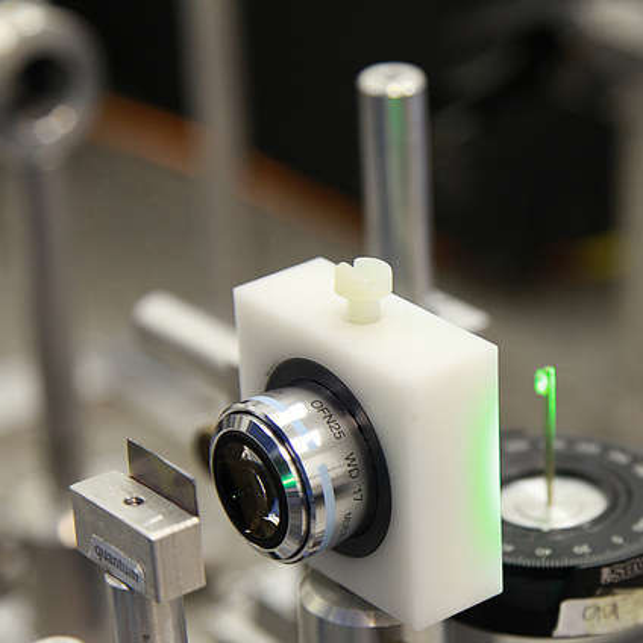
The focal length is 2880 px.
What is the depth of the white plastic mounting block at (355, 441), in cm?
44.5
